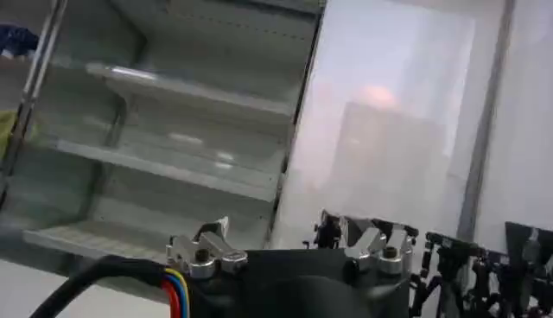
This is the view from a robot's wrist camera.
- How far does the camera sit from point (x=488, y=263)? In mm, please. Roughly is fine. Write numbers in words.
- one thousand one hundred twenty-one millimetres
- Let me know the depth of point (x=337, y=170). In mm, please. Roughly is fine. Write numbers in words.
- one thousand six hundred fifty-six millimetres
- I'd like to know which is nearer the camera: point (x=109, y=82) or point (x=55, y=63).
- point (x=55, y=63)
